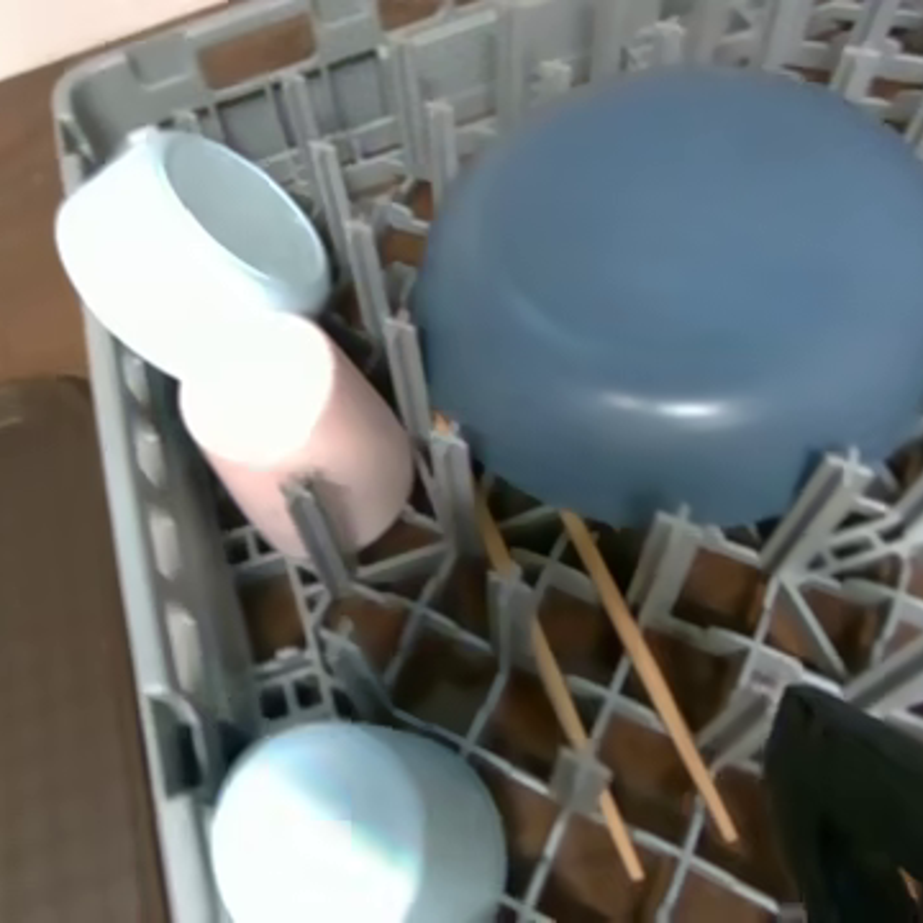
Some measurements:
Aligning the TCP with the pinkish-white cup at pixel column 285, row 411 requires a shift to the left.
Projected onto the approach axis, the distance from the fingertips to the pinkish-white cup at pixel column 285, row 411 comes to 185 mm.
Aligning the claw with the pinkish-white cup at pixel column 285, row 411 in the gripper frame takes 20 mm left and 29 mm down.
